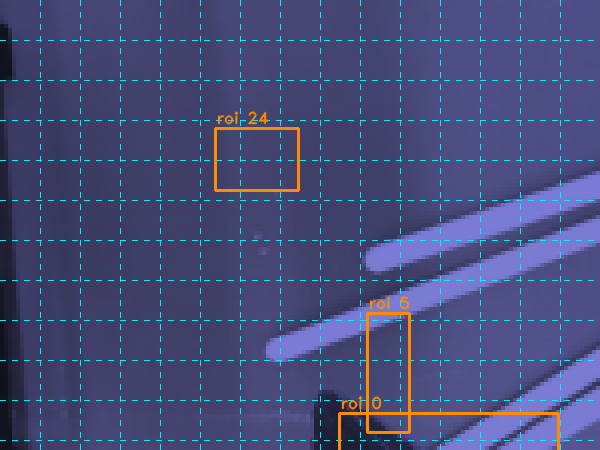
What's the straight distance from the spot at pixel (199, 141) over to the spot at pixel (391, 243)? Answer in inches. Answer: 2.9 in
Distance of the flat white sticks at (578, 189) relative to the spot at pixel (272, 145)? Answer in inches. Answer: 3.7 in
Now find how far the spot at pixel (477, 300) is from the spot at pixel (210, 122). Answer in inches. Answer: 4.1 in
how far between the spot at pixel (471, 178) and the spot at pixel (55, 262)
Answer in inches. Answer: 5.8 in
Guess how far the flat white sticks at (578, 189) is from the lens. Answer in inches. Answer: 10.0 in
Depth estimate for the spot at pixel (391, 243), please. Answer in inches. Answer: 10.5 in
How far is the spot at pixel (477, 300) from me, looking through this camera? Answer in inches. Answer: 10.3 in
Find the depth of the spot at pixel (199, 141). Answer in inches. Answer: 11.1 in
